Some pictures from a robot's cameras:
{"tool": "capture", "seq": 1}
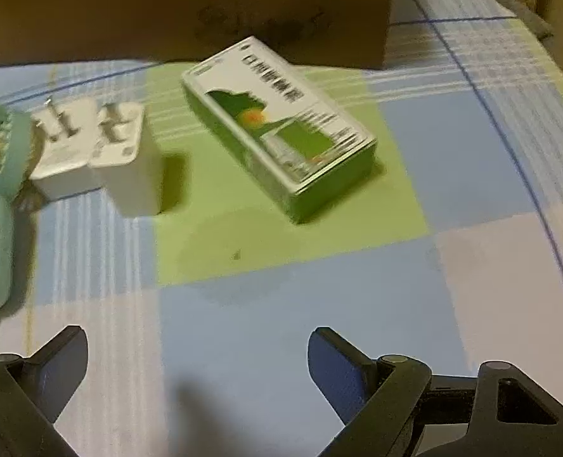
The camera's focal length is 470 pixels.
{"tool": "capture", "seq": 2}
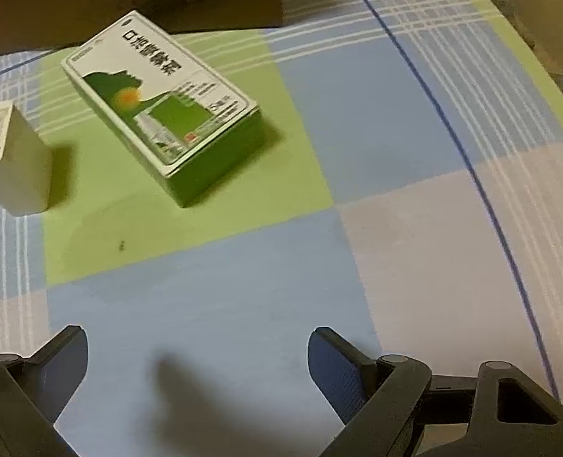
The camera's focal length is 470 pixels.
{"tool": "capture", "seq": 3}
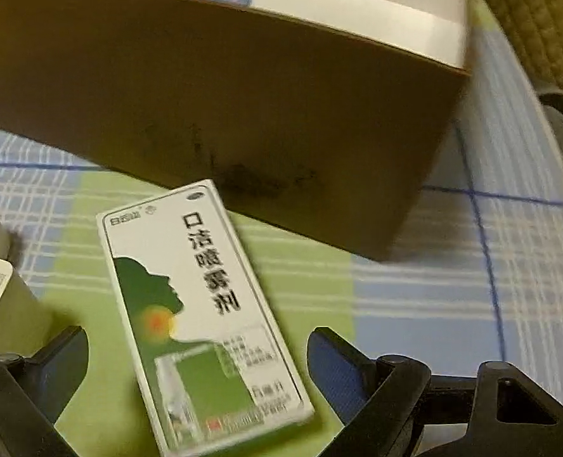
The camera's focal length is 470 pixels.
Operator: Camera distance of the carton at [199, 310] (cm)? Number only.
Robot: 17.7
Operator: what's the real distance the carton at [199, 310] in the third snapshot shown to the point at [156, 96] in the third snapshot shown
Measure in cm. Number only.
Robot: 9.0
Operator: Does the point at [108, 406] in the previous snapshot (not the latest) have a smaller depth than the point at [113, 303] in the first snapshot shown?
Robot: yes
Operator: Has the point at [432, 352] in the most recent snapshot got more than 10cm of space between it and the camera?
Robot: yes
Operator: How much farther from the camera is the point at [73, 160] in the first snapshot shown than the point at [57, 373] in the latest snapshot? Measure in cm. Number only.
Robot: 15.0
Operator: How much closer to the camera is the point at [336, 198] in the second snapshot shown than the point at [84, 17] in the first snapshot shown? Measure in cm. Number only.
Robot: 5.9
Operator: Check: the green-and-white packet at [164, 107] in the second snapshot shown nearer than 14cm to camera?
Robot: no
